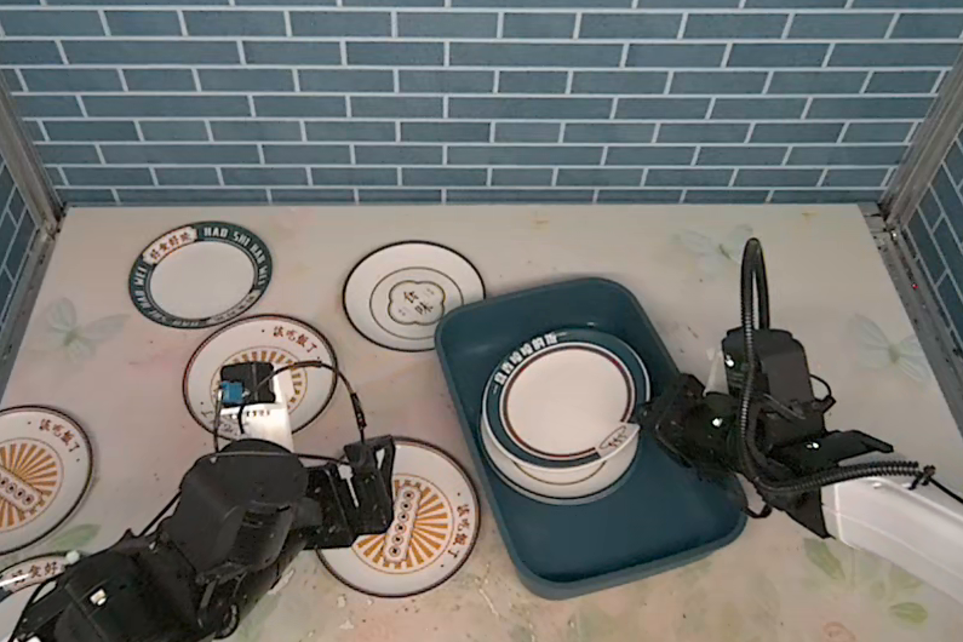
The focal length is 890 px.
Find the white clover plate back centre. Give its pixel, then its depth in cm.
(395, 294), 114.2 cm
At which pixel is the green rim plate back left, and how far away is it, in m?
(195, 274), 1.167 m
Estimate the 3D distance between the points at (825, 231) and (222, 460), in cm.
98.0
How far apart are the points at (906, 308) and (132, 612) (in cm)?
103.0
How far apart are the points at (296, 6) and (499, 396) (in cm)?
51.4
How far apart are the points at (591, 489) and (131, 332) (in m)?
0.596
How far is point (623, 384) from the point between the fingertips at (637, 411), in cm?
4.7
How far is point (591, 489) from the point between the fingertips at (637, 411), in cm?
9.9
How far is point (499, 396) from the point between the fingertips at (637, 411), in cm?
15.8
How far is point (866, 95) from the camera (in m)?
1.154
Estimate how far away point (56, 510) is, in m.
0.949
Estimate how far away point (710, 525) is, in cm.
93.0
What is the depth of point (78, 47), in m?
1.101
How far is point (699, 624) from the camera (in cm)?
87.7
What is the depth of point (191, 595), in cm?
52.9
